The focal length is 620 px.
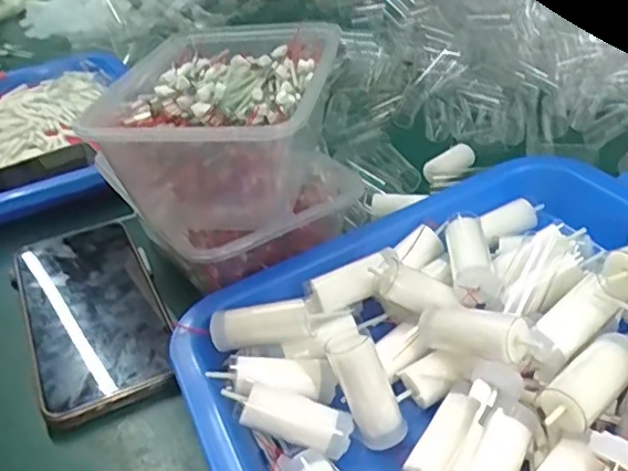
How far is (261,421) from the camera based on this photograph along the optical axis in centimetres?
27.7

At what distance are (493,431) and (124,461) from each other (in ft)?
0.56

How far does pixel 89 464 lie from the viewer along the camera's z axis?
0.30 m

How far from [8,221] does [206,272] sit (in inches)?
7.64

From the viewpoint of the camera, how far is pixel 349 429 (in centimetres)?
27.3

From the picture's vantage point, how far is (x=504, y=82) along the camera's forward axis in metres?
0.59

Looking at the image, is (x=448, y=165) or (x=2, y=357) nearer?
(x=2, y=357)

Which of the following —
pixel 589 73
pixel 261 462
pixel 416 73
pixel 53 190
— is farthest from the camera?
pixel 416 73

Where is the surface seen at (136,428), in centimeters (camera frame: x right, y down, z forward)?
(-8.9, 9.7, 31.1)

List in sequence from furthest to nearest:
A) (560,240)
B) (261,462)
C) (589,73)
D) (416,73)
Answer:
(416,73) → (589,73) → (560,240) → (261,462)

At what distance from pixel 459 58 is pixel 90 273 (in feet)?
1.34

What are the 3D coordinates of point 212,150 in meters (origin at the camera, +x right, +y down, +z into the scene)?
(-0.056, -0.047, 0.344)

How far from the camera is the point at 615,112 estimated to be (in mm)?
536

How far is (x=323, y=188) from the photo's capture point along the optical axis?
40.0 cm

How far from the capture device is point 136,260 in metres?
0.41

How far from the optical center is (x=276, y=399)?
280 mm

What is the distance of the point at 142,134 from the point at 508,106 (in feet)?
1.20

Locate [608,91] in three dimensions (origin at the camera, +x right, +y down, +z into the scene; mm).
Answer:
(261, -128, 549)

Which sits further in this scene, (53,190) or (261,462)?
(53,190)

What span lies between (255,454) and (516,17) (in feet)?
1.71

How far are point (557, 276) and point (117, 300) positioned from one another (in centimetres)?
25.1

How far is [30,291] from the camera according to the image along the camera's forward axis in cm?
39.5

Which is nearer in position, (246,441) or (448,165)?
(246,441)
